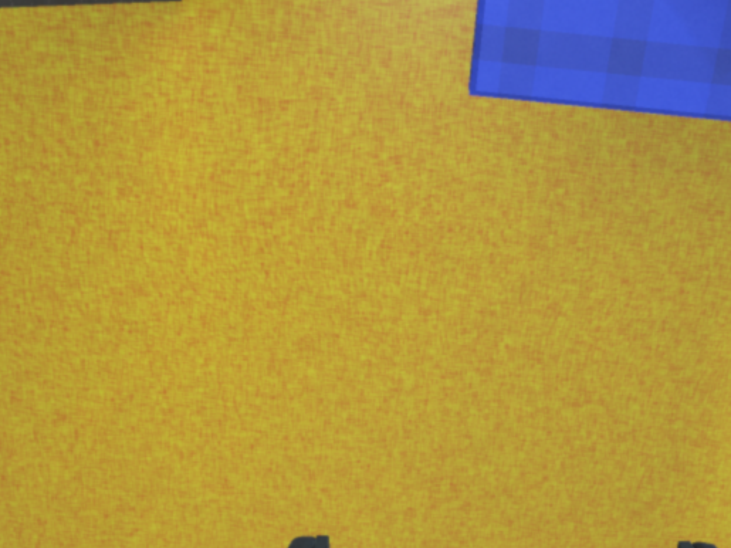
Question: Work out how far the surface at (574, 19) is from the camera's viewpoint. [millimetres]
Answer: 233

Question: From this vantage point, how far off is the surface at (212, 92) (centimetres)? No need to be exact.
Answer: 93

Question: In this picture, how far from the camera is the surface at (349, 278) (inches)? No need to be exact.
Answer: 39

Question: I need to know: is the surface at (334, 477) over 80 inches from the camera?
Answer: No.

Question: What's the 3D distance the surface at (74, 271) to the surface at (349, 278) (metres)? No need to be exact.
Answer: 0.37

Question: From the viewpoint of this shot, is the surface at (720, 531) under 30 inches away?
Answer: No.

